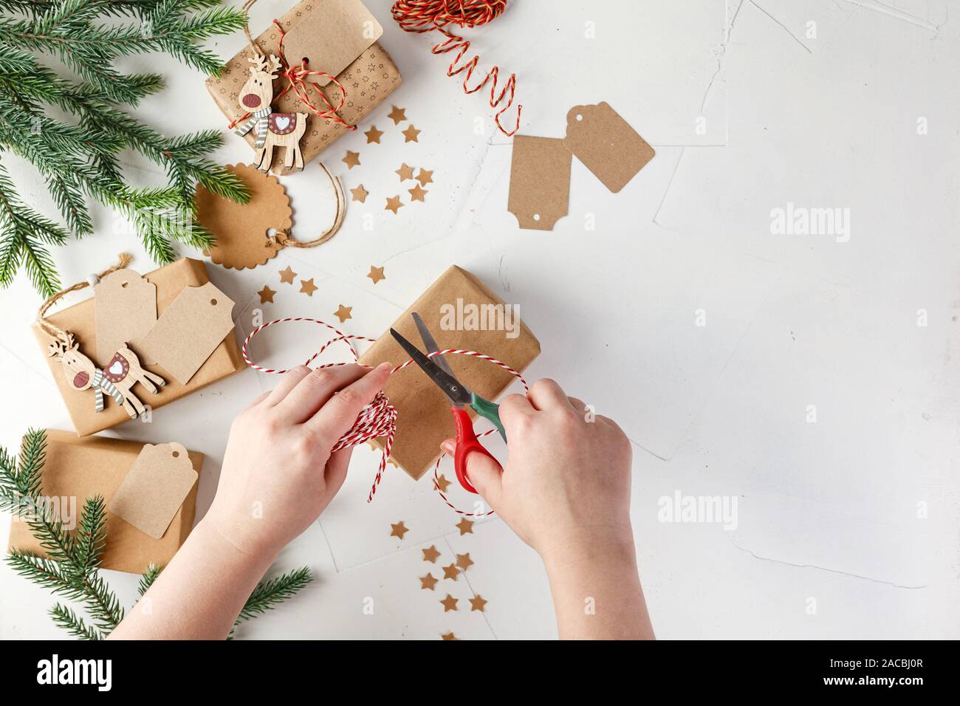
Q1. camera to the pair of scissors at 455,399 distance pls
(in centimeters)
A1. Around 52.7 centimeters.

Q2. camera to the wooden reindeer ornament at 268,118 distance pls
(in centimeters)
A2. Around 57.8 centimeters.

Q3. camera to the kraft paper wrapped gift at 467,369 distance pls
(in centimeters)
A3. Around 55.9 centimeters.

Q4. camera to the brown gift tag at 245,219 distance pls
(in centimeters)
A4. Around 60.2 centimeters.

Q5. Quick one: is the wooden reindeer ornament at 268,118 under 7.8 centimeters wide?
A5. yes

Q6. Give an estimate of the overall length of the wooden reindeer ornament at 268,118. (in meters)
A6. around 0.080 meters

